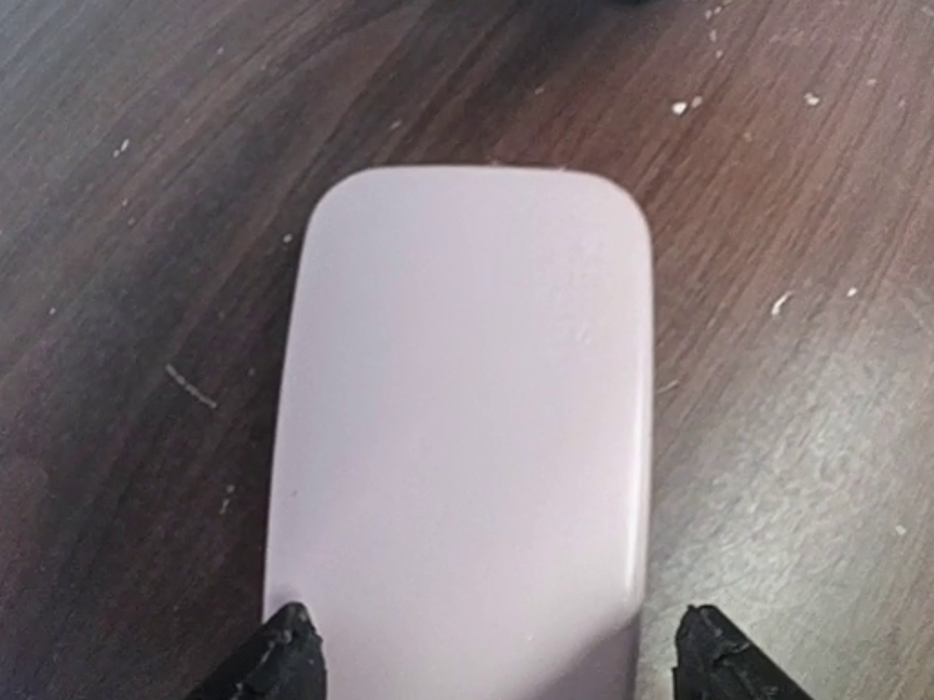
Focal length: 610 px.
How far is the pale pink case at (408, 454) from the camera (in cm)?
11.0
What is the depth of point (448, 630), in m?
0.095
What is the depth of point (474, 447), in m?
0.103
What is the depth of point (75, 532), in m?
0.131
